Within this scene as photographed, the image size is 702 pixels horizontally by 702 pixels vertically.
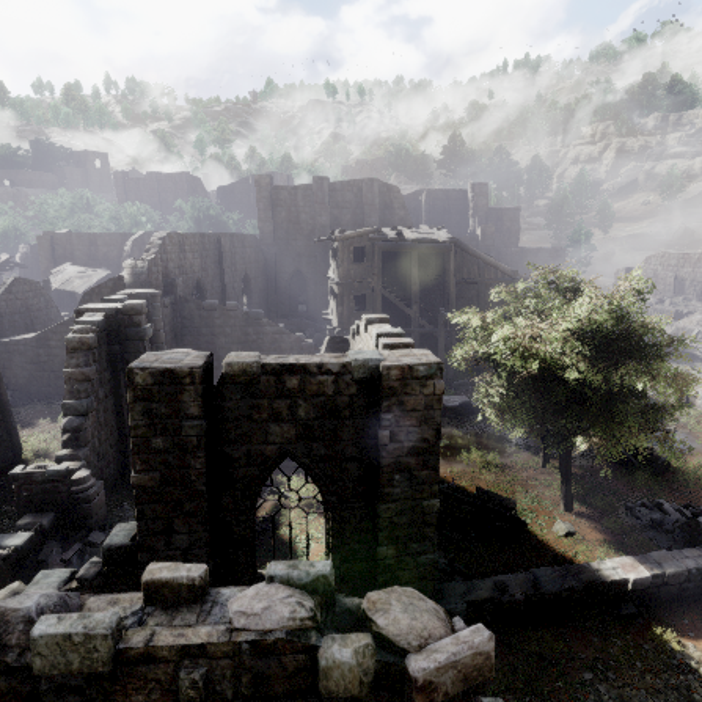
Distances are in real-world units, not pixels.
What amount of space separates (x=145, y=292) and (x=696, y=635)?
23029 mm

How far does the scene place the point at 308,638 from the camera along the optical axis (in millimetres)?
3958

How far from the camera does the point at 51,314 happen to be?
113ft

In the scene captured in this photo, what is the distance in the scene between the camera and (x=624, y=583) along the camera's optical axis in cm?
1225

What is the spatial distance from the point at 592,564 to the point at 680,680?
9.81 ft

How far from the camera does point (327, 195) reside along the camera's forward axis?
43230mm

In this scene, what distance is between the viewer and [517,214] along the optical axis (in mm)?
54487

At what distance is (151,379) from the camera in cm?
972

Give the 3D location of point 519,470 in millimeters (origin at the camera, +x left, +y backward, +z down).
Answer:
(-7037, -20315, 4922)

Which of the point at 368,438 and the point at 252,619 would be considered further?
the point at 368,438

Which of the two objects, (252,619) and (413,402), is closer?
(252,619)

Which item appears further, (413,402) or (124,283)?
(124,283)

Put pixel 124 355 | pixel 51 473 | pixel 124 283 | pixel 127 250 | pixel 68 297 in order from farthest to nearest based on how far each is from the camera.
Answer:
1. pixel 68 297
2. pixel 127 250
3. pixel 124 283
4. pixel 124 355
5. pixel 51 473

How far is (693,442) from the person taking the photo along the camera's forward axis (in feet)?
75.0

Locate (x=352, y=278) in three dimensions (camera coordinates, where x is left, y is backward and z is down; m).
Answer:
(-0.24, -29.73, -4.32)

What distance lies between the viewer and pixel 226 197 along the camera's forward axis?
76266 millimetres

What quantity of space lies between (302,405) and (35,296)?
96.1ft

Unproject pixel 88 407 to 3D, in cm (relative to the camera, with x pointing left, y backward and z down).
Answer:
(827, -1725, 177)

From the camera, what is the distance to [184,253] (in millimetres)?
30412

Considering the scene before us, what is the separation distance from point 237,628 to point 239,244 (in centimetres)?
3708

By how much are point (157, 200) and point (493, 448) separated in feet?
200

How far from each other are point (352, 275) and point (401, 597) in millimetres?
26193

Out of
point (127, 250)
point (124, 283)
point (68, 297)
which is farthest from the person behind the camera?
point (68, 297)
